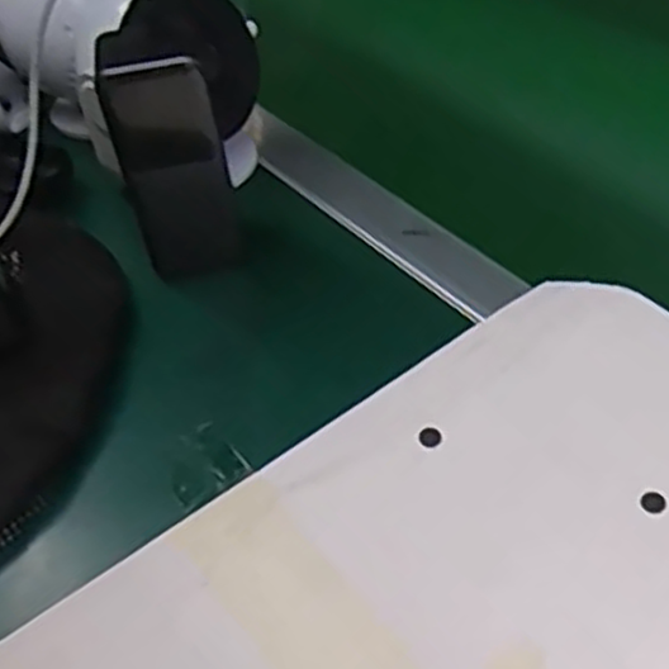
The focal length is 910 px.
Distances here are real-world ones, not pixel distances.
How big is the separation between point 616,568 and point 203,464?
189mm

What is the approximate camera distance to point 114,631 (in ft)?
1.20

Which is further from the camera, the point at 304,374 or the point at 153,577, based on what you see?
the point at 304,374

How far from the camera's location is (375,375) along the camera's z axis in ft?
1.49

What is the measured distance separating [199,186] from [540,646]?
29.1 cm

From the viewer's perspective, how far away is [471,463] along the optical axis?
40.6cm

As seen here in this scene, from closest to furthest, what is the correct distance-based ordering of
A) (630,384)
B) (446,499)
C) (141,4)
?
(446,499)
(630,384)
(141,4)

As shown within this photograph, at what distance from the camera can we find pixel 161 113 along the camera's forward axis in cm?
46.1

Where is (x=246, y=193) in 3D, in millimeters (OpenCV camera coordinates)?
(-57, -92, 594)

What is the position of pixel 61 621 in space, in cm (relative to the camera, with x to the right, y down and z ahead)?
(-11.1, 11.7, 37.5)

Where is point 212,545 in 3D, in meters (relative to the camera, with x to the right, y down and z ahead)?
(-0.052, 0.090, 0.390)

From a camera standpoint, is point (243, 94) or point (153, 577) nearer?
point (153, 577)

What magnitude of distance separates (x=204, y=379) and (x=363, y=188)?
174mm

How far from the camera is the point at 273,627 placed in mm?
356

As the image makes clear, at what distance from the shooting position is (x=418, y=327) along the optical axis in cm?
47.1

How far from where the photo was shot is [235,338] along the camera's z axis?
488 millimetres

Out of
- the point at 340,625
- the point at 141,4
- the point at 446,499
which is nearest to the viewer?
the point at 340,625

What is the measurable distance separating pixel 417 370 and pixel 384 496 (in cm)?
8.1

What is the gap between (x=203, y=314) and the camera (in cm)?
50.6

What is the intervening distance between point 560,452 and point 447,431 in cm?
5.2

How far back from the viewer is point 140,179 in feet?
1.57

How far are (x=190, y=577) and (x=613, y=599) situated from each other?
0.17m

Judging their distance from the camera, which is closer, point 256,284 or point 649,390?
point 649,390
